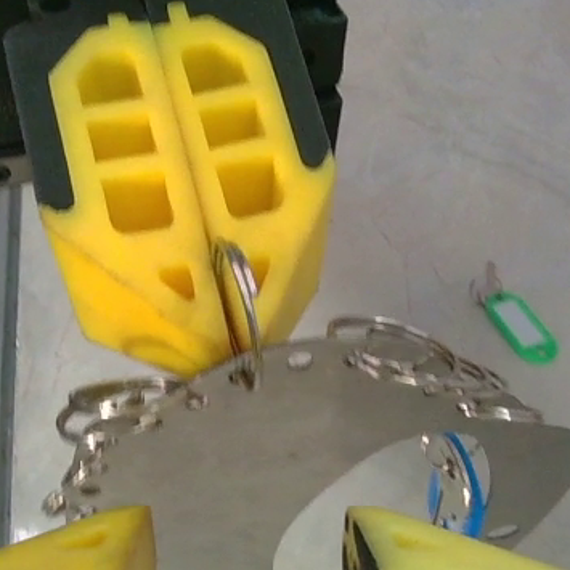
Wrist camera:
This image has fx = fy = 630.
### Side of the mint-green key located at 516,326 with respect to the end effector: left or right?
Right.

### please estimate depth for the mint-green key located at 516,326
33.6 centimeters.

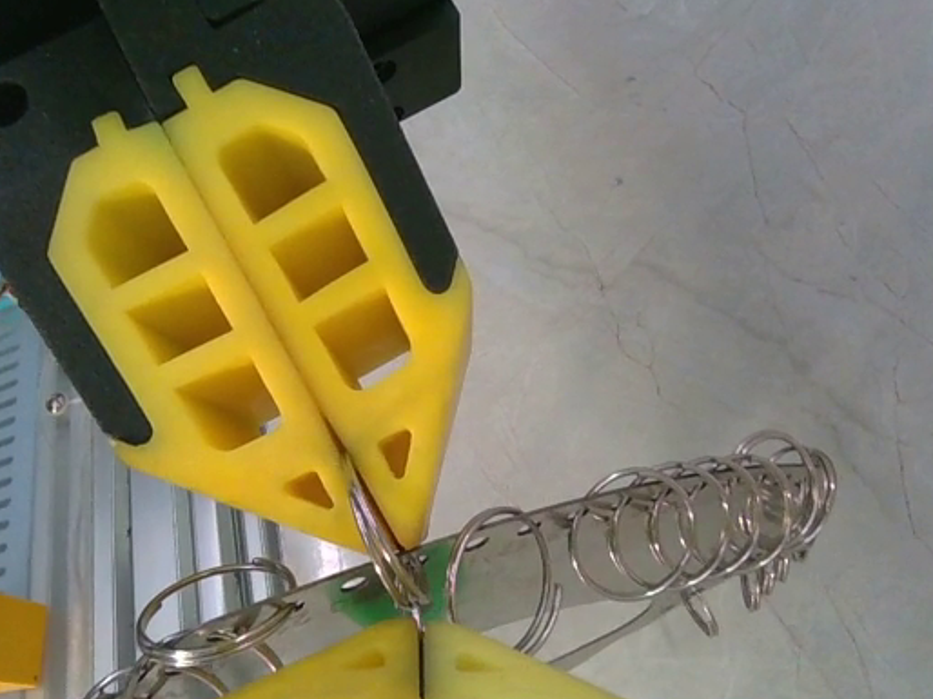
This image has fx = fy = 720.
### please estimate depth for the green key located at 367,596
10.8 centimeters.

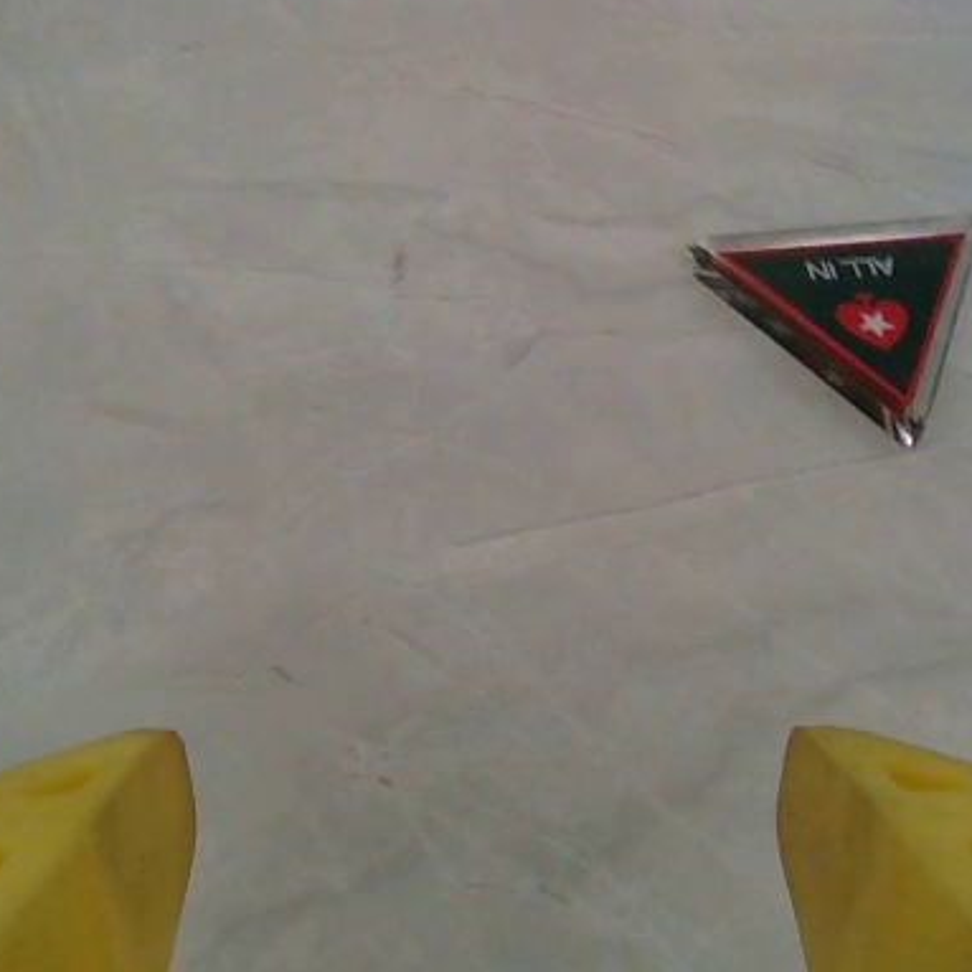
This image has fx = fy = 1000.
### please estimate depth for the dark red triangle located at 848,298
22.0 centimeters.

